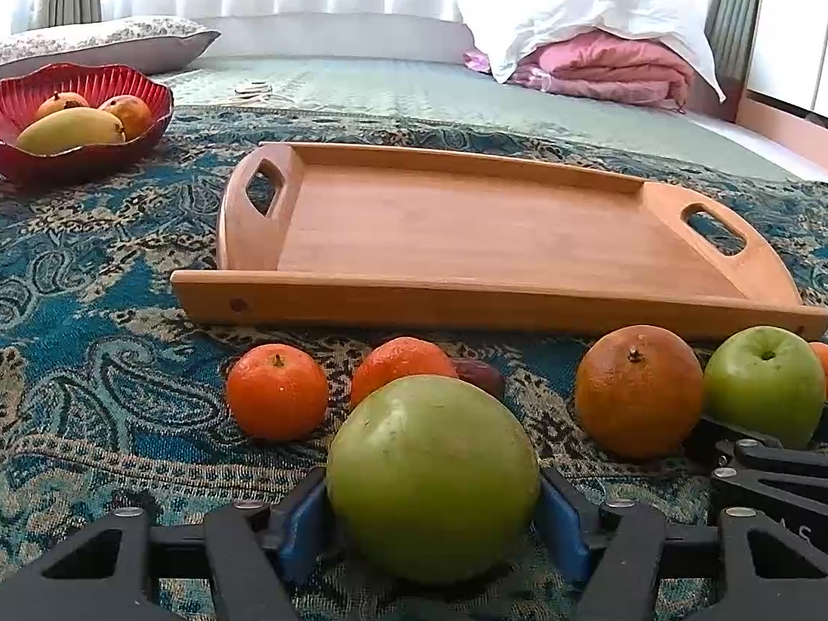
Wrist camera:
In camera depth, does carrying the empty wooden tray @ (478, 234) to the round green fruit @ (434, 478) take it farther from the lens or closer to the lens? Answer: closer
To reach the empty wooden tray @ (478, 234), which vertical direction in the picture must the round green fruit @ (434, 478) travel? Answer: up
Hey, can you tell me if the round green fruit @ (434, 478) is wider than 80 mm? Write 1 for yes and 0 for no. Answer: 0
